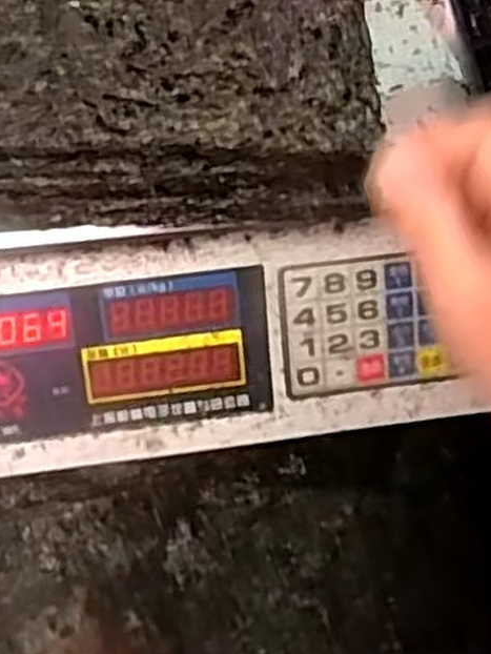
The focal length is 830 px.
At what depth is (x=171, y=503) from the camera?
0.579 metres

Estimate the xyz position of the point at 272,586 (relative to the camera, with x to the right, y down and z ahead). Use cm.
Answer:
(1.7, 16.7, 58.3)

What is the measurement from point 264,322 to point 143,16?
0.574ft

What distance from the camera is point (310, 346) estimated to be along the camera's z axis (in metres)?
0.449

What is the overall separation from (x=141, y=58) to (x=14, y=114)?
0.058 metres

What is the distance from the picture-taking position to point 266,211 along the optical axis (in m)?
0.380

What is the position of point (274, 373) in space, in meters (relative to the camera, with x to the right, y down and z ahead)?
(0.015, 0.024, 0.452)

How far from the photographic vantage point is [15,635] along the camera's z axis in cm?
52.4

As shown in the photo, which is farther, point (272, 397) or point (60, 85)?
point (272, 397)

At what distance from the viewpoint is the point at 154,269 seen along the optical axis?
0.421 metres

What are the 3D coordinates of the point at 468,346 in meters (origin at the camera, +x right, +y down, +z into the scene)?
(0.074, 0.005, 0.285)

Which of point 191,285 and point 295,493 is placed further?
point 295,493

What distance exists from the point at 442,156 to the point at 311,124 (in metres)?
0.071

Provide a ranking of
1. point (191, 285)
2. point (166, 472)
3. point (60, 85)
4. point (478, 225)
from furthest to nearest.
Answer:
1. point (166, 472)
2. point (191, 285)
3. point (60, 85)
4. point (478, 225)

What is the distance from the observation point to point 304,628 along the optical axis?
1.923 feet

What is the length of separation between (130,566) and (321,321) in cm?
22.0

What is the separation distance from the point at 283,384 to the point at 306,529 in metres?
0.173

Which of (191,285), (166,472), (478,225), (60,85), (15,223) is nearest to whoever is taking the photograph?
(478,225)

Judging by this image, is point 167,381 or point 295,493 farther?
point 295,493

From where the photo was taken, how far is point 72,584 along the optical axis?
53.8cm

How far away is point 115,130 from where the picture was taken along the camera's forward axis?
12.49 inches

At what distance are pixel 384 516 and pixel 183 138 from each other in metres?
0.364

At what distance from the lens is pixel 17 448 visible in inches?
17.56
